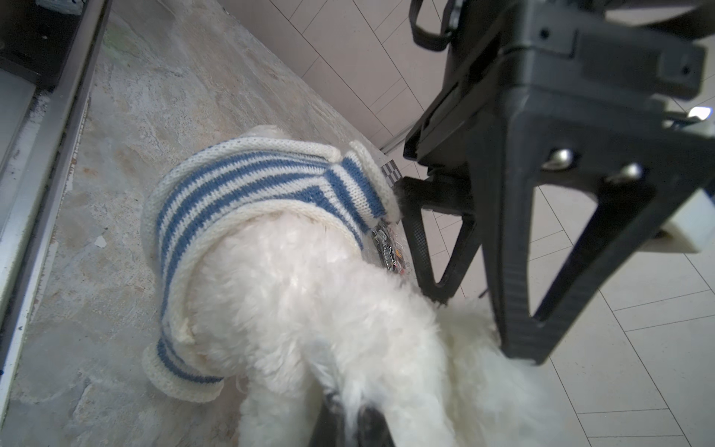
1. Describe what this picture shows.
A fluffy item with a striped knitted garment around it is on a mottled surface, with a black gripper part beside it and a tiled floor beyond.
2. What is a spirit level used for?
It is used to check whether a surface is exactly horizontal or vertical.
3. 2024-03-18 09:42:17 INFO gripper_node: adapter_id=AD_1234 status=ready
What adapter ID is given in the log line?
The adapter ID is AD_1234.
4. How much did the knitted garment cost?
Can't tell from the photo.
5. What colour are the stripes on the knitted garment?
Blue and white.
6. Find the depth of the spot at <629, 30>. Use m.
Approximately 0.07 m.
